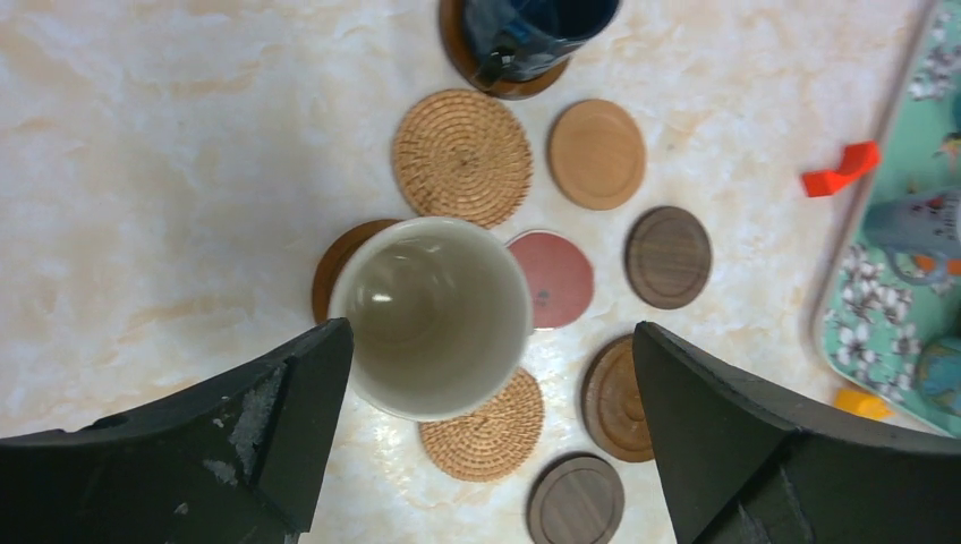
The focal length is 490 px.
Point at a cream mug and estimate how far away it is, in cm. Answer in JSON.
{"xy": [432, 299], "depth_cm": 35.7}
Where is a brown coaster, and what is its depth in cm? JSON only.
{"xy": [478, 444], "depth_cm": 37.7}
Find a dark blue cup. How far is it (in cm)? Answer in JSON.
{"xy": [525, 33], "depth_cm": 29.5}
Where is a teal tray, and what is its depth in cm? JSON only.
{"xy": [882, 316], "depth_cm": 51.6}
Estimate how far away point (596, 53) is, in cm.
40.6
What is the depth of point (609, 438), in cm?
40.8
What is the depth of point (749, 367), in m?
0.467
